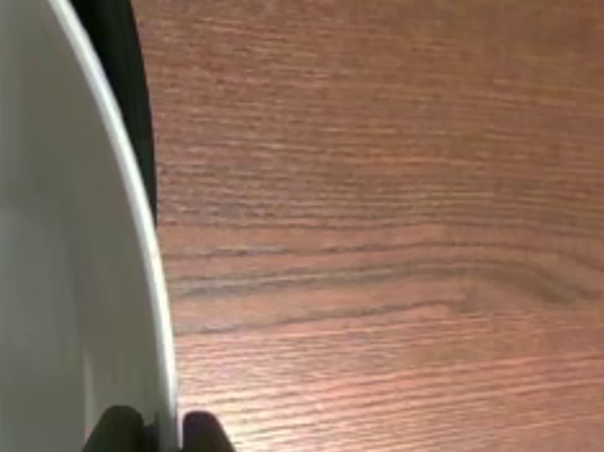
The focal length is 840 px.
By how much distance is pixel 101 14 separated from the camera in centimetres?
17.5

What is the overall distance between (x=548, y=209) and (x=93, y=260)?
0.22 m

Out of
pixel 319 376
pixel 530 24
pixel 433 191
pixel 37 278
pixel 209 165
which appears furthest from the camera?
pixel 530 24

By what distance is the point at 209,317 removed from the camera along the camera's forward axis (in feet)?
0.73

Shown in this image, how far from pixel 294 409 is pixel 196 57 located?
101 mm

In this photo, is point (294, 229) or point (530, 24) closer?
point (294, 229)

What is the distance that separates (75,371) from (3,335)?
1.1 centimetres

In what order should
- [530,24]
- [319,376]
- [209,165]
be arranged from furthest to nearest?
[530,24], [319,376], [209,165]

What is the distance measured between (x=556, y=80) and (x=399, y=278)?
3.62 inches

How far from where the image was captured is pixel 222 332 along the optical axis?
22.5 centimetres

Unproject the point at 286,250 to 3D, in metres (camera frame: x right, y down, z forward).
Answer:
(-0.005, 0.007, 0.235)

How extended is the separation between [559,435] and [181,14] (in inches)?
7.53

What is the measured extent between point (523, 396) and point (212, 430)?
22.1 centimetres

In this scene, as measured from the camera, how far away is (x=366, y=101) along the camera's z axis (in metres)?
0.25

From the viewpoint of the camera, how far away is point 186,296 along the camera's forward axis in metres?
0.22

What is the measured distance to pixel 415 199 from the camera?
26.1 centimetres

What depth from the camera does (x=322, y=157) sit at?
24.0 cm

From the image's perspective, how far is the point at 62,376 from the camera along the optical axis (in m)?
0.11

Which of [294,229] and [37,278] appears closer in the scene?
[37,278]

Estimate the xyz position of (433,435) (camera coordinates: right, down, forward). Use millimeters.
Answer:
(38, 63, 270)

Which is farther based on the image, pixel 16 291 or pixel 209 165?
pixel 209 165

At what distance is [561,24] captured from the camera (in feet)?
0.96

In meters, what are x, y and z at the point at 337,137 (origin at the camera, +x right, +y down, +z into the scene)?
(0.009, -0.026, 0.243)
